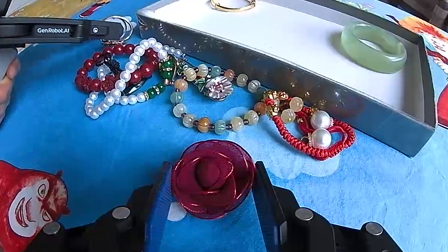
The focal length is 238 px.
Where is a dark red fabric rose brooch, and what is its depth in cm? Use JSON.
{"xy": [212, 184], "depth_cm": 10.6}
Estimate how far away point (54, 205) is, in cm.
12.2
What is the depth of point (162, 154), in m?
0.147
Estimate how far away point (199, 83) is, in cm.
17.8
